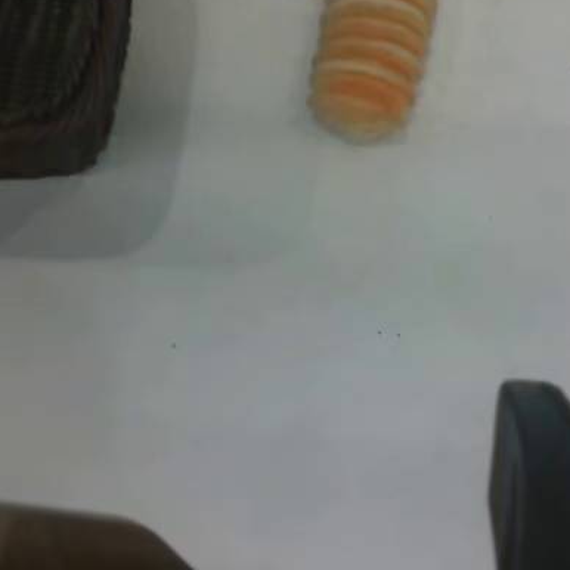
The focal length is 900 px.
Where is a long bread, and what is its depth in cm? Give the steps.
Position in the image: (375, 28)
Edges: (320, 16), (430, 40)
Apparent span = √((430 - 320)² + (40 - 16)²) = 113 px
Real span ≈ 6.4 cm
Depth = focal length × real span / apparent span = 900 × 6.4 / 113 = 51.0 cm
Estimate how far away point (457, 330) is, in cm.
45.0
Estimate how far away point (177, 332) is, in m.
0.464
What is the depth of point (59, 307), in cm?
47.8
